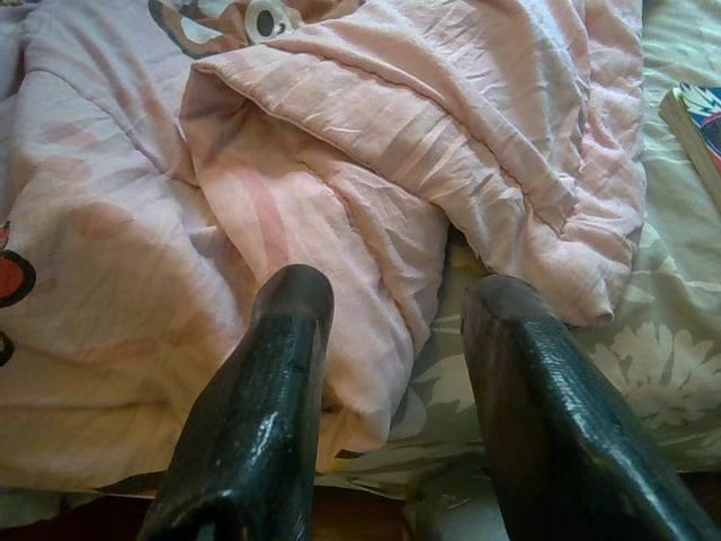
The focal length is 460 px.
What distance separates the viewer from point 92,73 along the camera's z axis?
19.2 centimetres

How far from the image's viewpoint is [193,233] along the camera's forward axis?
16.3 cm

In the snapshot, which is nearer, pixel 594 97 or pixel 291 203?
pixel 291 203

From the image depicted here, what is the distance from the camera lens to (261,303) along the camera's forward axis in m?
0.082

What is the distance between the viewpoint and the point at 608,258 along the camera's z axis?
19.1 cm

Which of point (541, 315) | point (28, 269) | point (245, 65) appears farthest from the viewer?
point (245, 65)

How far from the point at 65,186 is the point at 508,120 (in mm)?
173

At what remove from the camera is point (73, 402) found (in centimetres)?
15.6

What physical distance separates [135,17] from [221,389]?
0.252 m

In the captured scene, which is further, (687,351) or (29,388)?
(687,351)

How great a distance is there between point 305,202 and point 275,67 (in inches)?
2.48

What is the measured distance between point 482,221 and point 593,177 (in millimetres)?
66

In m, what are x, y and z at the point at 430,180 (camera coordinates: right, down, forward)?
(0.027, -0.035, 0.178)

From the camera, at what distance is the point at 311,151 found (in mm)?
183

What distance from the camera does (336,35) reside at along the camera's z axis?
0.207 meters

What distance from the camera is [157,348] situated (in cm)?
15.5

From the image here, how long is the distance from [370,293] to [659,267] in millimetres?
139

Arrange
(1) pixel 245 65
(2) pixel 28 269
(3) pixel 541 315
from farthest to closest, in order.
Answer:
1. (1) pixel 245 65
2. (2) pixel 28 269
3. (3) pixel 541 315

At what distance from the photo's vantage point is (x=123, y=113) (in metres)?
0.189

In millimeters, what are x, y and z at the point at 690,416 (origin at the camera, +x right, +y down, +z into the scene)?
(158, 70, 218)

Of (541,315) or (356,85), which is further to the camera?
(356,85)

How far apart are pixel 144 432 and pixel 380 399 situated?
8.6 centimetres

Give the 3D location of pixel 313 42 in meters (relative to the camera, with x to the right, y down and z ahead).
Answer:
(-0.021, -0.100, 0.196)
